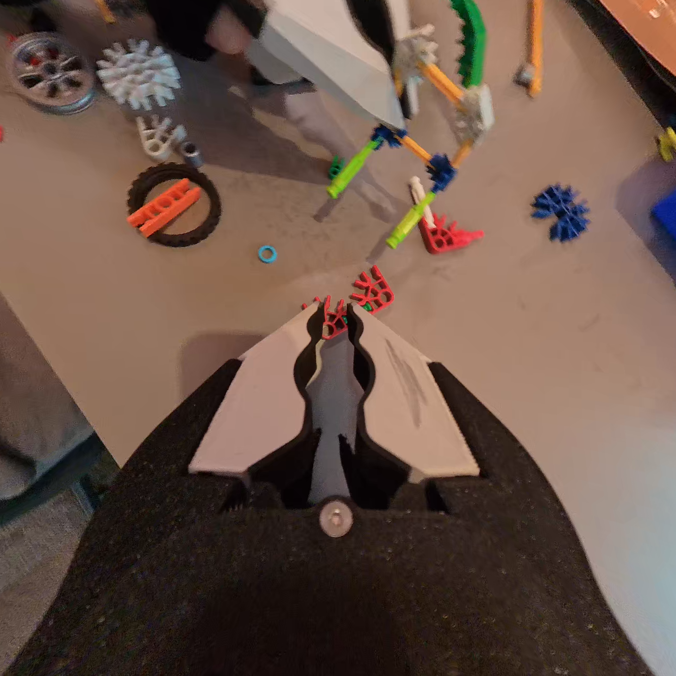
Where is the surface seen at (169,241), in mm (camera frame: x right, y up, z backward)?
(-87, 50, -147)

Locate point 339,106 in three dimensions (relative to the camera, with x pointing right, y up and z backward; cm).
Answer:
(0.1, 14.4, -17.6)

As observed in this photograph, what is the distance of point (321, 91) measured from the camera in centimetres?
17.6

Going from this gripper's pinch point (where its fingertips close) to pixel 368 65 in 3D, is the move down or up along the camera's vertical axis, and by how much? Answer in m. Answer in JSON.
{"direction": "up", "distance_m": 0.085}

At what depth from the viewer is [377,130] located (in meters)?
0.132

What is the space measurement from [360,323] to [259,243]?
0.081 m

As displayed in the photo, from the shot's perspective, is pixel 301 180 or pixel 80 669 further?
pixel 301 180

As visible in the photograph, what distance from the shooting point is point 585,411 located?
17.2 centimetres

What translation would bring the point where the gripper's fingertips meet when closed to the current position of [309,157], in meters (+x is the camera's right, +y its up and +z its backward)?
(-0.018, 0.093, -0.017)

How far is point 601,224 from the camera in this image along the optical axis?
0.191 m

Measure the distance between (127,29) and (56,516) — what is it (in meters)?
1.046

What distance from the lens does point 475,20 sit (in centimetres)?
15.3

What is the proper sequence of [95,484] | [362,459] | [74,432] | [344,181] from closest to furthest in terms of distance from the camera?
1. [362,459]
2. [344,181]
3. [74,432]
4. [95,484]

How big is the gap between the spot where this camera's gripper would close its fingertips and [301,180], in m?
0.082

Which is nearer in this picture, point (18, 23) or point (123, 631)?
point (123, 631)

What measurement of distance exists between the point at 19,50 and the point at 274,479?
245 mm

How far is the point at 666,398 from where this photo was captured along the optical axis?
181 mm

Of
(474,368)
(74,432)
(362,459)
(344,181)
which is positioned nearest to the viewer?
(362,459)

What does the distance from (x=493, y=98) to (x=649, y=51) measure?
116 mm

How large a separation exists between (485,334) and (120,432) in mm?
202

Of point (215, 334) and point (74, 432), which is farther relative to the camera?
point (74, 432)

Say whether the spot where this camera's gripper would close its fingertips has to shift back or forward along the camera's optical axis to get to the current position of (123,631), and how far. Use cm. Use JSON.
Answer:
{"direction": "back", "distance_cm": 11.3}

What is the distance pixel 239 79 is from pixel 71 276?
14.7 centimetres

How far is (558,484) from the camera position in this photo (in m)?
0.164

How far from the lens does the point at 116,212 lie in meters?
0.150

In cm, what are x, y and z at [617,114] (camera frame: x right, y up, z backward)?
(20.2, 16.2, -20.6)

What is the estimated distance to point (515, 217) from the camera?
18.4 centimetres
